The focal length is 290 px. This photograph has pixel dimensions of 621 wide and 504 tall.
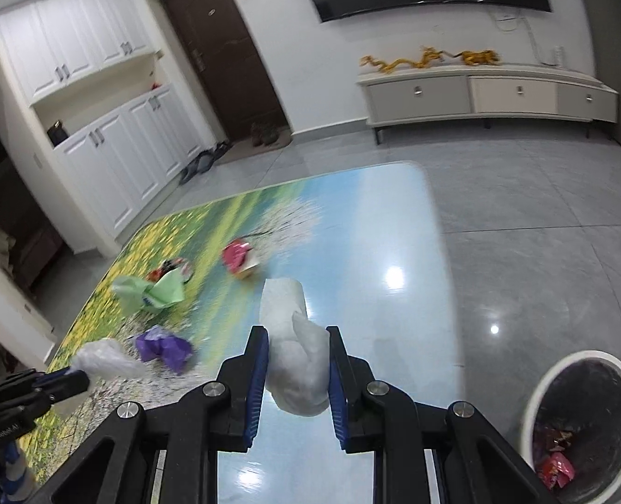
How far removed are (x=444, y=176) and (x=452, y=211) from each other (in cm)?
27.8

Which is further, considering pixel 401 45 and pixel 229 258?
pixel 401 45

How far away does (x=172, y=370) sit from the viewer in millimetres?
234

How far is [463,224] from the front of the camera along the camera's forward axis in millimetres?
910

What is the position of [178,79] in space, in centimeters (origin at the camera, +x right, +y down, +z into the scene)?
(-126.4, -171.5, 220.2)

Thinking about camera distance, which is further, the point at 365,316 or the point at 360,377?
the point at 365,316

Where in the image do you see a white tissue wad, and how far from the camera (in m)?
[297,357], 0.105 m

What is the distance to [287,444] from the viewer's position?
0.164 meters

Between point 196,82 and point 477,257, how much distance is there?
2.884m

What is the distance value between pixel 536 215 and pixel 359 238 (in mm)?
953

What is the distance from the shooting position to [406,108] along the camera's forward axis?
55.99 inches

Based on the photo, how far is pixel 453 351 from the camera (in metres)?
0.177

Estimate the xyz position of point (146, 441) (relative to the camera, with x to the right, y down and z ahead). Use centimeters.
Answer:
(-4.5, 5.3, 5.7)

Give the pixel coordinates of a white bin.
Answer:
(586, 432)

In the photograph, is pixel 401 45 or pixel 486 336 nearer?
pixel 486 336

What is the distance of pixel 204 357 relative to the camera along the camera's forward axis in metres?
0.245

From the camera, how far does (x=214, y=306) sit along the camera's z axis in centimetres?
29.6

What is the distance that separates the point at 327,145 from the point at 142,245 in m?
1.597

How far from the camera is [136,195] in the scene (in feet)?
6.384
